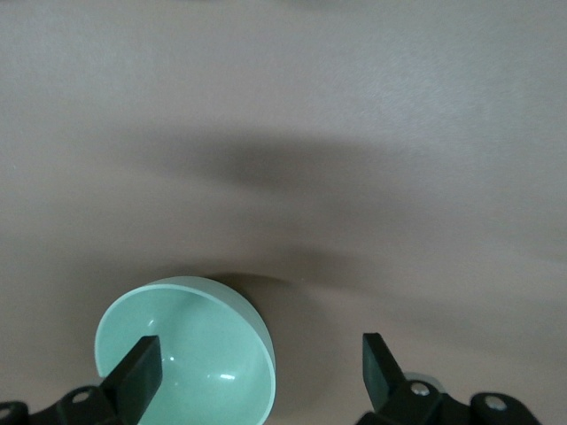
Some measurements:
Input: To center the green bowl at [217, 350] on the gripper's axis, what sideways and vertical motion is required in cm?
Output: Go 4.5 cm left and 6.9 cm down.
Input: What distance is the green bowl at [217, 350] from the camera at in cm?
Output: The green bowl at [217, 350] sits about 28.7 cm away.
